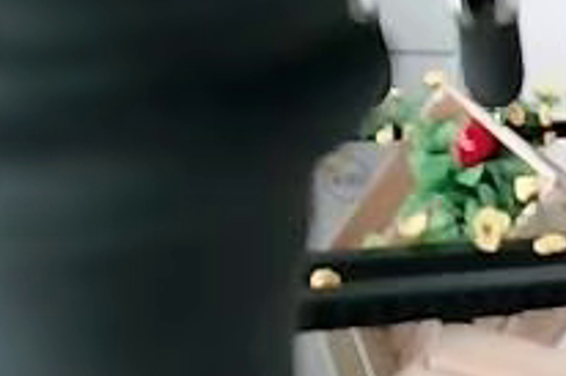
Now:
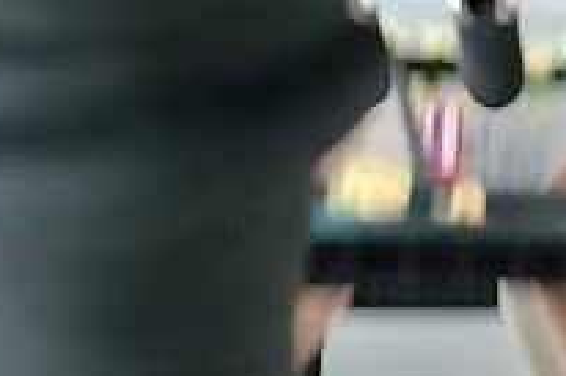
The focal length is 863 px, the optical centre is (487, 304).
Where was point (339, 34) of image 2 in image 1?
on the gripper
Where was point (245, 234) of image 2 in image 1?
on the gripper
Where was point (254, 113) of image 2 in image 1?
on the gripper
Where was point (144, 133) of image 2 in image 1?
on the gripper
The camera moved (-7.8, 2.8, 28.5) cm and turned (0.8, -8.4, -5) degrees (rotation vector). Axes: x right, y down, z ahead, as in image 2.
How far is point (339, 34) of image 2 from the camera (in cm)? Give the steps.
In image 1: it moves with the camera, so can't triangulate
Estimated depth ≈ 6.4 cm
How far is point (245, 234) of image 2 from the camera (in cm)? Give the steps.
In image 1: it moves with the camera, so can't triangulate
Estimated depth ≈ 6.5 cm
